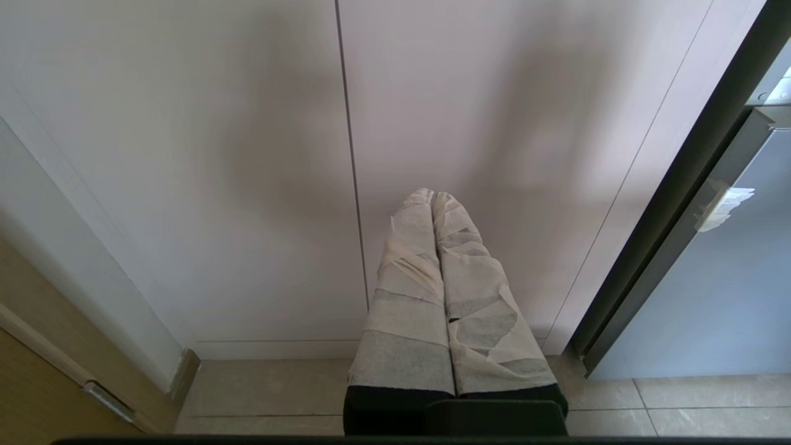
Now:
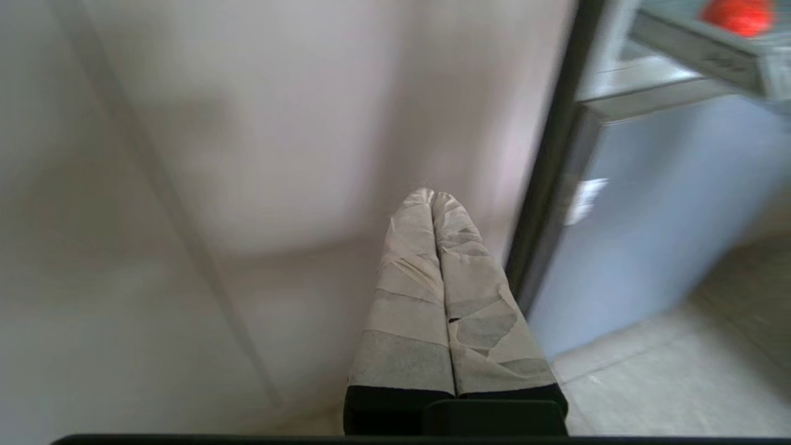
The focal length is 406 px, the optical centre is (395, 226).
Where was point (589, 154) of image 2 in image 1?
[747, 158]
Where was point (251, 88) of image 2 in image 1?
[450, 36]
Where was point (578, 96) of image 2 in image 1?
[754, 99]
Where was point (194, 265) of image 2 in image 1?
[357, 178]
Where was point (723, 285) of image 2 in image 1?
out of view
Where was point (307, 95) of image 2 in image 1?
[491, 50]
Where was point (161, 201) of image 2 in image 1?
[354, 117]
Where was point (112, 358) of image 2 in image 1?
[274, 240]
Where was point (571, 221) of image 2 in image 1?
[703, 228]
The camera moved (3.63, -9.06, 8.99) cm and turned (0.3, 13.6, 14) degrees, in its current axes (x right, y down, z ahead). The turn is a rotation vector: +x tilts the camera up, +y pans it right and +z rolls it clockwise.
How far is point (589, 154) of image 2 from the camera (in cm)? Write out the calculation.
Same point in image 1: (747, 158)
Lens distortion: small
Without the rotation = (747, 158) rotated by (-0.3, -13.6, -14) degrees = (584, 109)
Shift in y = 109 - 154 = -45 px
Pixels from centre = 109 - 226 = -117 px
Depth = (focal length * move down - pixels from centre * move ahead) / shift = (406 * (-9.06) - (-117) * 8.99) / (-45) = (-3678.36 - (-1051.83)) / (-45) = -2626.53 / (-45) = 58.4 cm
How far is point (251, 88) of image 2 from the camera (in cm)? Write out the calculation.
Same point in image 1: (450, 36)
Lens distortion: small
Without the rotation = (450, 36) rotated by (-0.3, -13.6, -14) degrees = (306, 41)
Shift in x = 306 - 251 = 55 px
Pixels from centre = 306 - 395 = -89 px
Depth = (focal length * move right - pixels from centre * move ahead) / shift = (406 * 3.63 - (-89) * 8.99) / 55 = (1473.78 - (-800.11)) / 55 = 2273.89 / 55 = 41.3 cm
